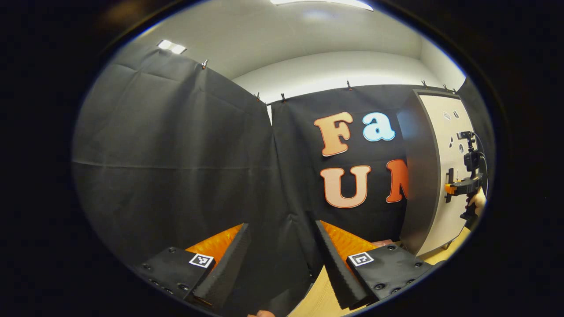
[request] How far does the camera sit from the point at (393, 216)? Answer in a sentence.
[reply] Seen from the camera, the point at (393, 216) lies at a depth of 66.0 cm.
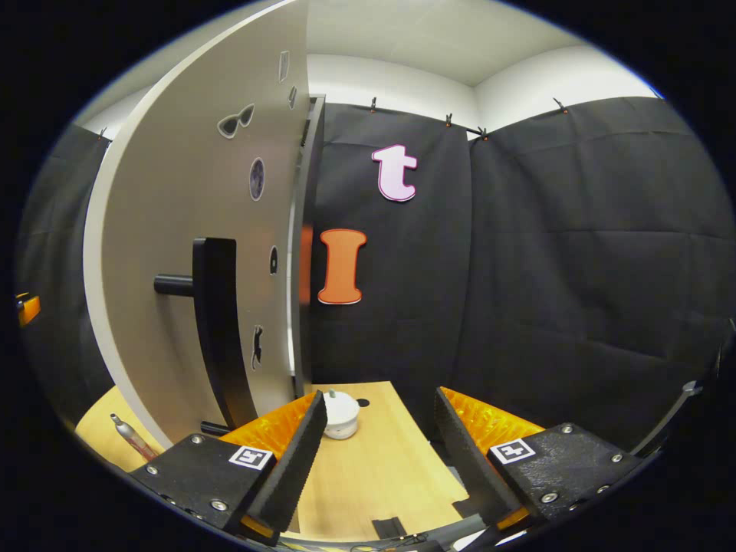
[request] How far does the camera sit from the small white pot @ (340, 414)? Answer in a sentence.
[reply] Seen from the camera, the small white pot @ (340, 414) lies at a depth of 58.5 cm.
